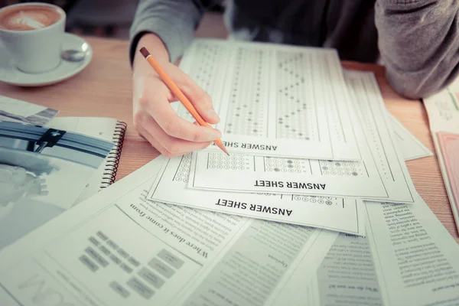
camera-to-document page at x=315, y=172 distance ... 54.8 cm
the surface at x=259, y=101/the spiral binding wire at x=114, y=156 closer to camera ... The spiral binding wire at x=114, y=156
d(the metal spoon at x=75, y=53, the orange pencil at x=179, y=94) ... 21.1 cm
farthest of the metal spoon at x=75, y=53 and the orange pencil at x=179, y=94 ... The metal spoon
